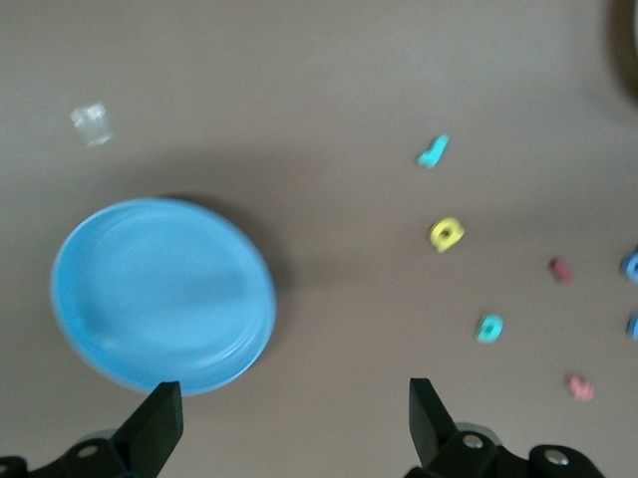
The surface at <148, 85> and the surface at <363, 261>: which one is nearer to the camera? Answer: the surface at <148, 85>
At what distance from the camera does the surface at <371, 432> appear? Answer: 17.5 inches
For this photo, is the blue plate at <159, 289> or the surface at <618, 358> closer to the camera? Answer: the blue plate at <159, 289>
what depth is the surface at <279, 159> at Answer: 13.3 inches
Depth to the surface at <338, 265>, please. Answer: 14.7 inches
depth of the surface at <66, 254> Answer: 13.2 inches
